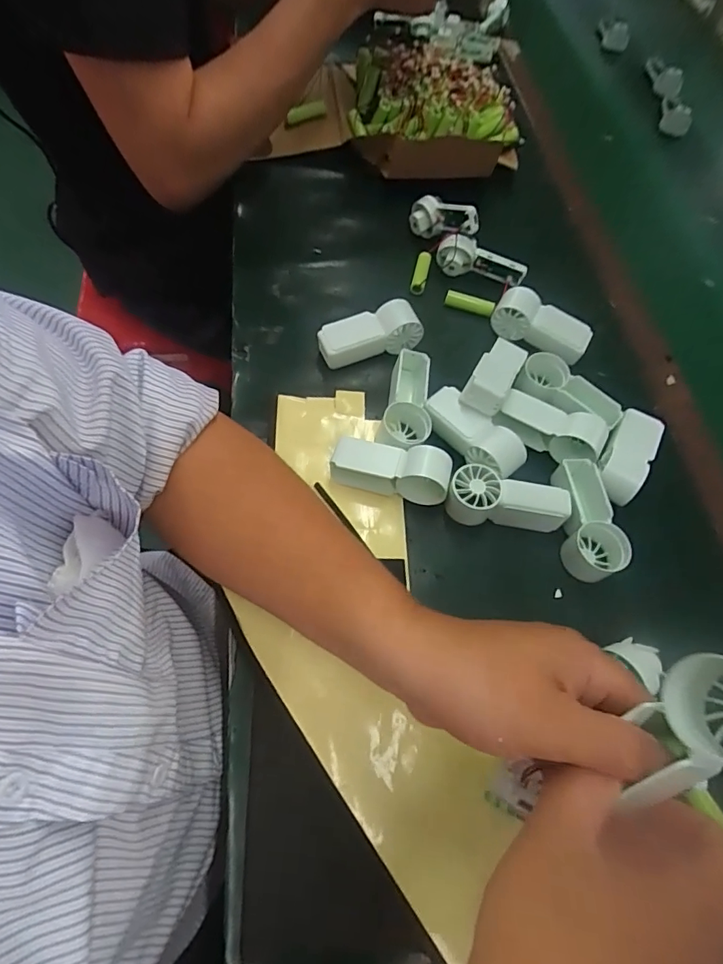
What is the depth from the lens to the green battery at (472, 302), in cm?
50.5
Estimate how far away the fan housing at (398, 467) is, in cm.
38.4
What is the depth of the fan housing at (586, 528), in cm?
38.6
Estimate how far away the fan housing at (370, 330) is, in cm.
45.5
